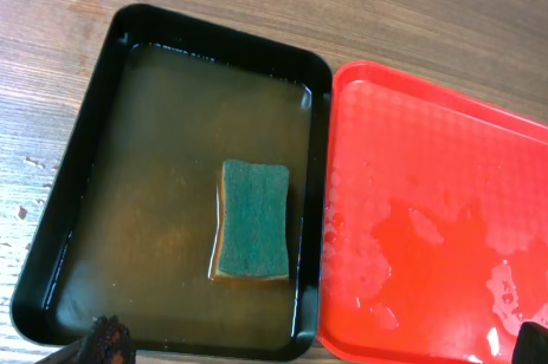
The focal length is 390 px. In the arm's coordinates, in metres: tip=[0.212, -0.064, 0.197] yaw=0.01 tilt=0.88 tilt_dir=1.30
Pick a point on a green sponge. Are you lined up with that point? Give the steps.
Green sponge: pixel (250, 244)
Where the gripper would land if lowered straight down: (231, 355)
Gap right in the image ~ 0.004 m
Gap up in the image ~ 0.077 m
Image right, in the arm's axes = (cos(yaw), sin(yaw)) = (cos(0.01), sin(0.01)) = (1.000, 0.010)
Image up, in the arm's axes = (-sin(yaw), cos(yaw)) = (-0.010, 1.000)
Move = gap right * image right + gap up * image up = 0.004 * (1.000, 0.010) + 0.077 * (-0.010, 1.000) = (0.003, 0.077) m
New position = tip + move = (0.212, -0.064) + (0.003, 0.077) = (0.215, 0.013) m
Length of the move = sqrt(0.003**2 + 0.077**2) = 0.077 m
Lined up (within 0.02 m)? 0.077 >= 0.02, so no
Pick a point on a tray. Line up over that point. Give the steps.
Tray: pixel (208, 95)
Where the gripper would land if lowered straight down: (231, 355)
Gap right in the image ~ -0.042 m
Gap up in the image ~ 0.219 m
Image right, in the arm's axes = (cos(yaw), sin(yaw)) = (cos(0.01), sin(0.01)) = (1.000, 0.010)
Image up, in the arm's axes = (-sin(yaw), cos(yaw)) = (-0.010, 1.000)
Move = gap right * image right + gap up * image up = -0.042 * (1.000, 0.010) + 0.219 * (-0.010, 1.000) = (-0.044, 0.219) m
New position = tip + move = (0.212, -0.064) + (-0.044, 0.219) = (0.168, 0.155) m
Length of the move = sqrt((-0.044)**2 + 0.219**2) = 0.223 m
Lined up before the move (within 0.02 m)? 0.223 >= 0.02, so no
